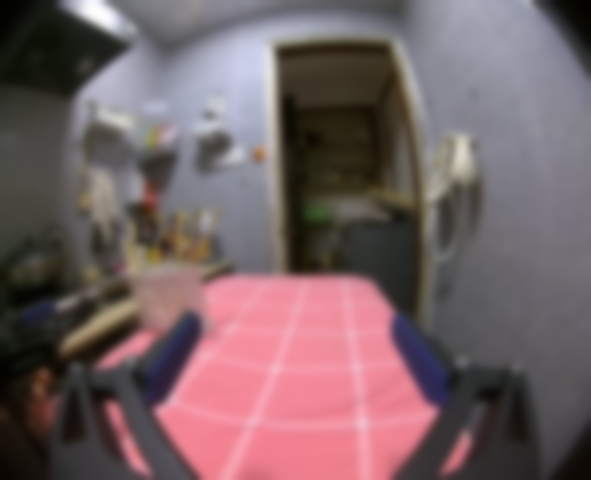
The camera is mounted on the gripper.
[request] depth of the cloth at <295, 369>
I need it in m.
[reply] 0.27 meters
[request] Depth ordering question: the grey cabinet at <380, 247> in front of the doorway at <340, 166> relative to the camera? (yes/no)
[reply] Yes
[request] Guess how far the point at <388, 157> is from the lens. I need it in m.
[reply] 1.91 meters
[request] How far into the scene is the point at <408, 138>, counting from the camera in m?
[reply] 0.98 meters
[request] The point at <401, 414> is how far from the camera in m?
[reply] 0.16 meters
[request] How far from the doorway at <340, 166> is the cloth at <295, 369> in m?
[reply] 2.21 meters
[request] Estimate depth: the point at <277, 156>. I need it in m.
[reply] 1.00 meters
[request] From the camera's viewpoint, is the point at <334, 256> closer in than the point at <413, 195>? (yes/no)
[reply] No
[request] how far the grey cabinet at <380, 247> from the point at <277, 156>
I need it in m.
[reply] 0.81 meters
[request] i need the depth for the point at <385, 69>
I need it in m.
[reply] 1.34 meters
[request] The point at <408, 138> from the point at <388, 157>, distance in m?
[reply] 1.02 meters
